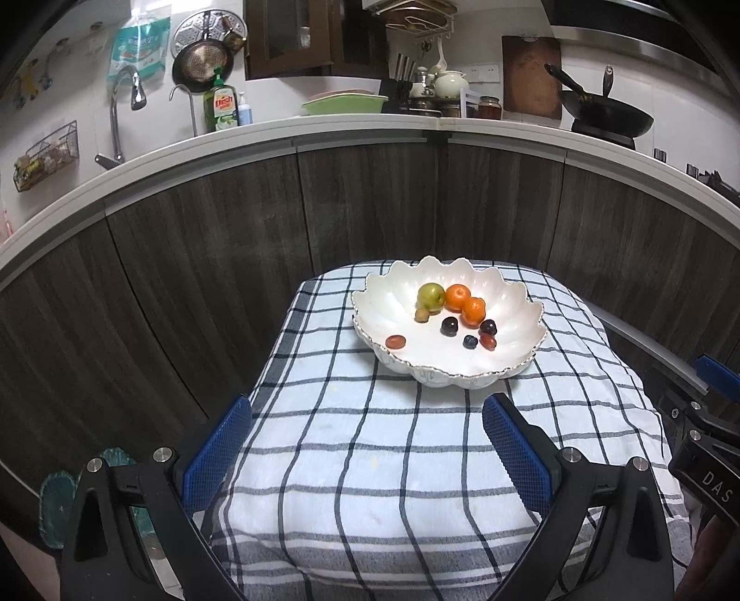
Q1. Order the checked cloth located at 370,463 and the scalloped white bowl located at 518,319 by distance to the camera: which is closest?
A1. checked cloth

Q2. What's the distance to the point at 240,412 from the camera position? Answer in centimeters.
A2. 9.3

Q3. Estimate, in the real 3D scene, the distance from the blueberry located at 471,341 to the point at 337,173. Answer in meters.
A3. 0.459

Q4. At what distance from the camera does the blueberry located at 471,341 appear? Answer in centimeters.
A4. 38.8

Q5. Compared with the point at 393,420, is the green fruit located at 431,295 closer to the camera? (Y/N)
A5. N

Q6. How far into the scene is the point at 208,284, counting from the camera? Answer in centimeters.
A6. 51.1

